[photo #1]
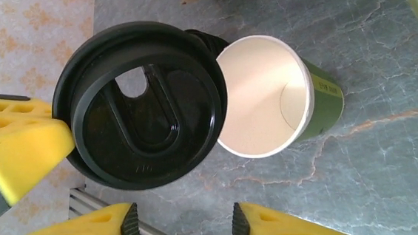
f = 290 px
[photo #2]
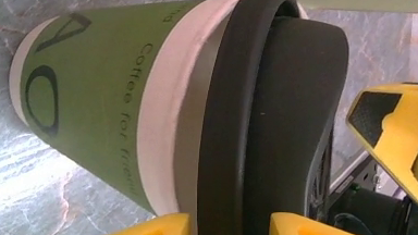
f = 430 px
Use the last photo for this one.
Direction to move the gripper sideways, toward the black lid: right.
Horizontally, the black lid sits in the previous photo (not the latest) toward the left.
